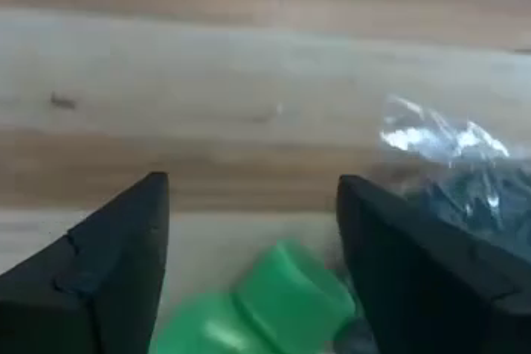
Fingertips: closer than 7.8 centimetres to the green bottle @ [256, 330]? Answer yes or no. Yes.
